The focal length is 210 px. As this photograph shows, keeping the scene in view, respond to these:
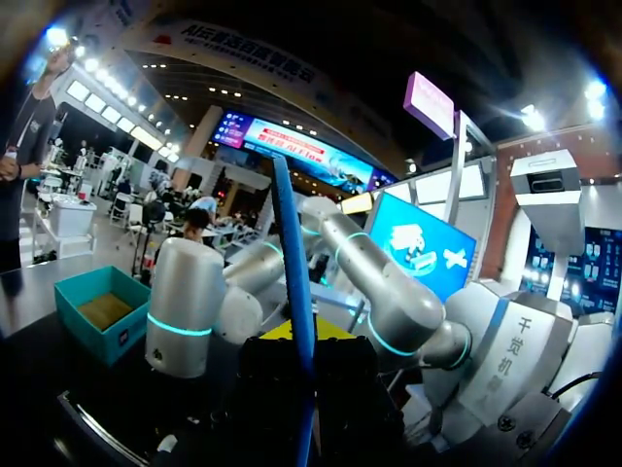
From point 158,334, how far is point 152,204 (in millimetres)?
2768

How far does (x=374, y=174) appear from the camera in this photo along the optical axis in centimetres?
649.8

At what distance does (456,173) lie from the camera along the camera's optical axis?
167.1 centimetres

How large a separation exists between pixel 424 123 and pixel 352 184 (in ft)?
16.314

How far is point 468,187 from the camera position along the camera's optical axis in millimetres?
2290

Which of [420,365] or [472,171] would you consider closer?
[420,365]

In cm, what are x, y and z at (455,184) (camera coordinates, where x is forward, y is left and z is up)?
(167.9, -150.1, 55.5)

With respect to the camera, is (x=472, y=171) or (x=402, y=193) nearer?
(x=472, y=171)

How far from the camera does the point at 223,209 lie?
6.449 meters

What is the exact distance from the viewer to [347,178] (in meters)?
6.550

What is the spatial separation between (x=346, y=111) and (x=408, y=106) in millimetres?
3918

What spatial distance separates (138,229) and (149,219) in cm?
77.8

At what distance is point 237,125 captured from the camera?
6.000 metres

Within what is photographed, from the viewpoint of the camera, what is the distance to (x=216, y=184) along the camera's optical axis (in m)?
6.237

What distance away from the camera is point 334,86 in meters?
4.558

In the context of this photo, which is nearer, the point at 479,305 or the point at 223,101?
the point at 479,305

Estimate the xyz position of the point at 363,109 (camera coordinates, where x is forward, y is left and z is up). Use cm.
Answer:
(489.7, -155.3, 367.0)

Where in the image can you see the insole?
(293,282)
